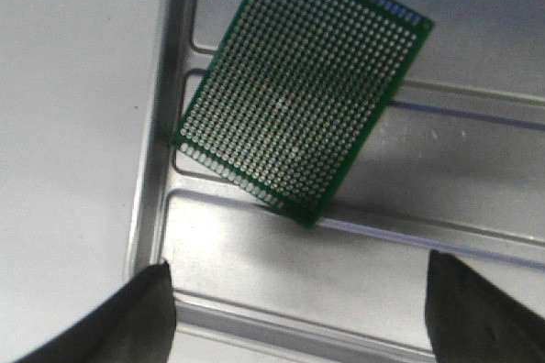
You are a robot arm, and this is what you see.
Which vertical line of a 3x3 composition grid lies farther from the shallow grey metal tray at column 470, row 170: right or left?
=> left
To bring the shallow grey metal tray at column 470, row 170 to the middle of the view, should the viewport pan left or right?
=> right
